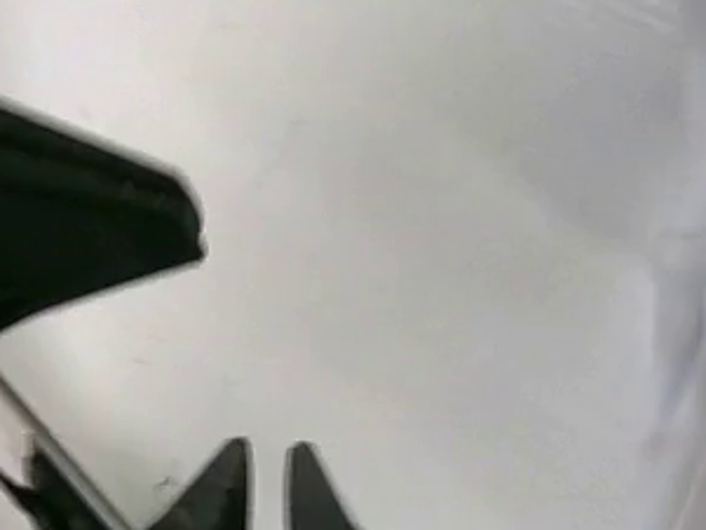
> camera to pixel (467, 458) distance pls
311 mm
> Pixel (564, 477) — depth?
282 mm
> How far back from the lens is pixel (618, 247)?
247 mm
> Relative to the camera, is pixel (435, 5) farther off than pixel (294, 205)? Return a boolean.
false
